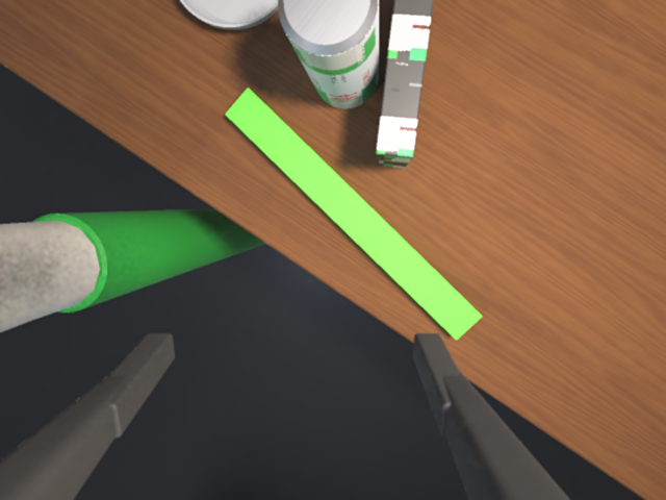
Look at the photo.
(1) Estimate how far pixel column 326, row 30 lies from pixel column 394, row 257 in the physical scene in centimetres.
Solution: 18
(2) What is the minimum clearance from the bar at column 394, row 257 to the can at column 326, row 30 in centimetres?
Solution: 4
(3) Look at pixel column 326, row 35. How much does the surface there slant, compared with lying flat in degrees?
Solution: 0
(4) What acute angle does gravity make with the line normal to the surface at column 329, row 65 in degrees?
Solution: 90
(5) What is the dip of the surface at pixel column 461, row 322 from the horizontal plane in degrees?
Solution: 0
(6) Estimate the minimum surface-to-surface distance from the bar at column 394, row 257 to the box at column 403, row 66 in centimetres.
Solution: 3
